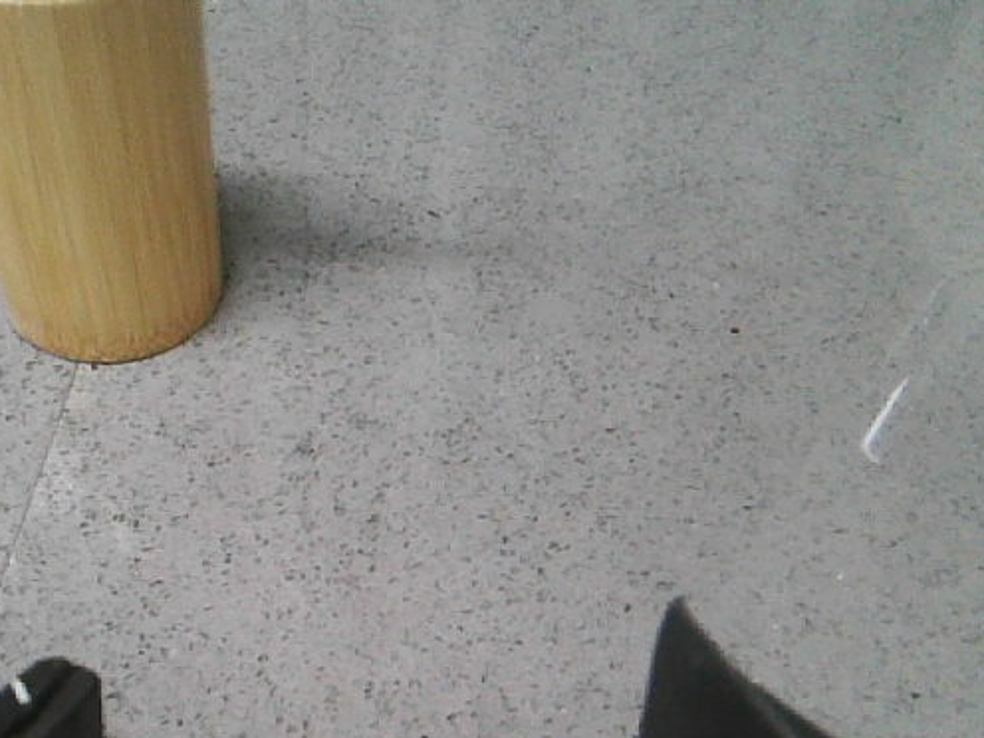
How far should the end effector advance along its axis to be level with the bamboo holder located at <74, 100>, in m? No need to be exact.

Around 0.18 metres.

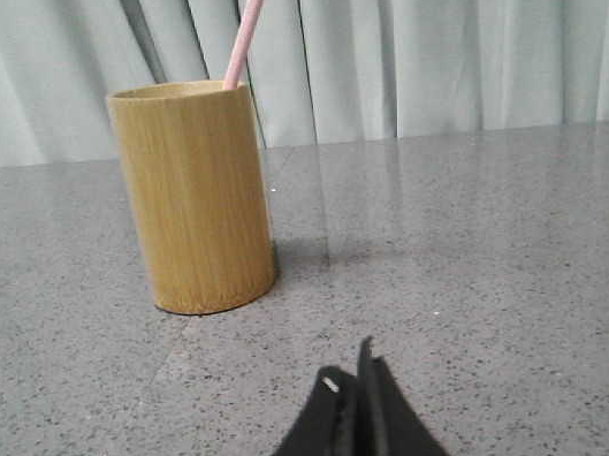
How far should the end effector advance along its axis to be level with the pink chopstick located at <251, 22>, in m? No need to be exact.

Around 0.24 metres.

